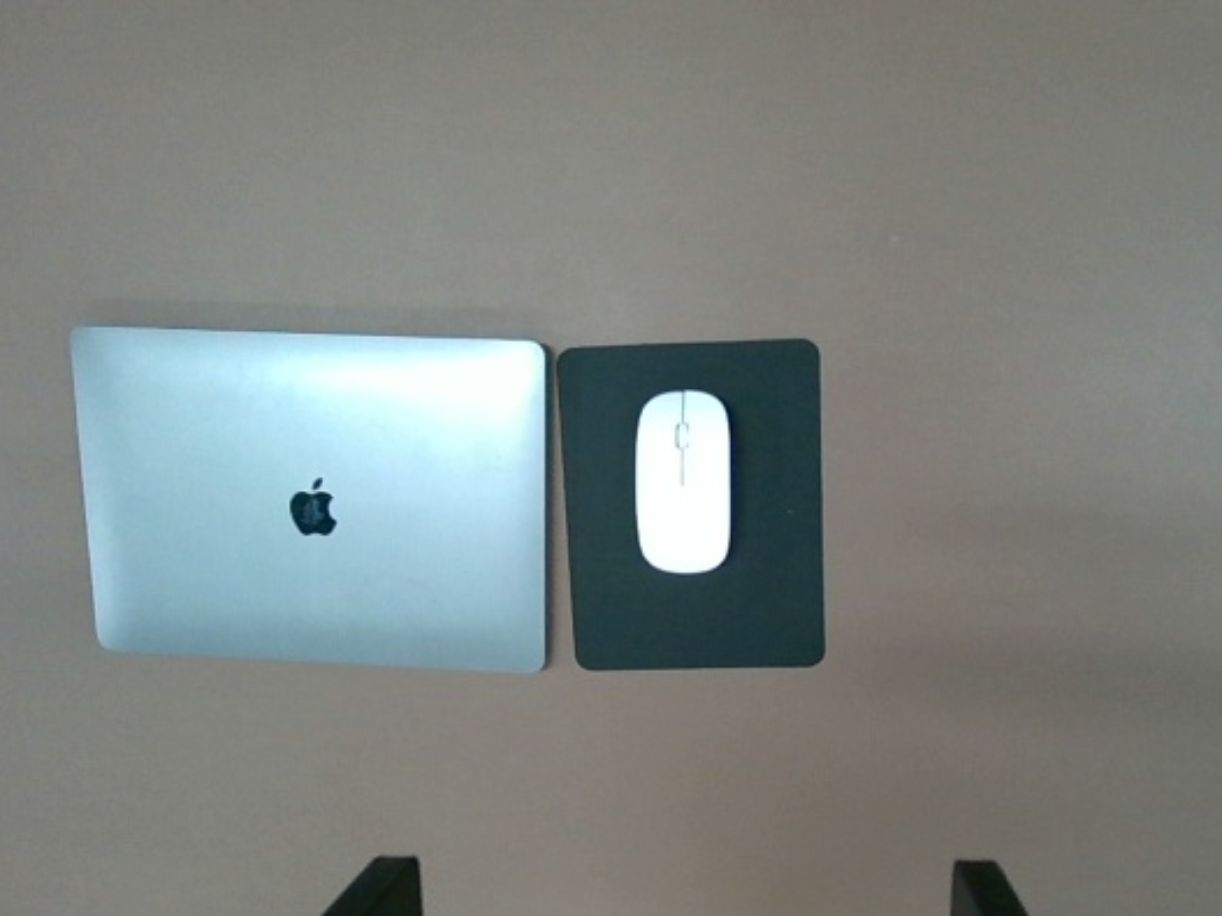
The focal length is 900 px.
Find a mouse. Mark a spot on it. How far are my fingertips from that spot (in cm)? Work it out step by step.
Where the fingertips would meet: pixel (686, 906), depth ≈ 16.4 cm
Mouse: pixel (685, 423), depth ≈ 55.3 cm
Ahead = object depth − fingertip depth = 55.3 − 16.4 = 38.9 cm
Right of the fingertips ≈ -2.5 cm
Down from the fingertips ≈ -15.0 cm
Straight-line distance = √(ahead² + right² + down²) = √(38.9² + (-2.5)² + (-15.0)²) = 41.8 cm
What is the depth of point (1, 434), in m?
0.581
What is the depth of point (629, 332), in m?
0.557
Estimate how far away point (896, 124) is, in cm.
53.1
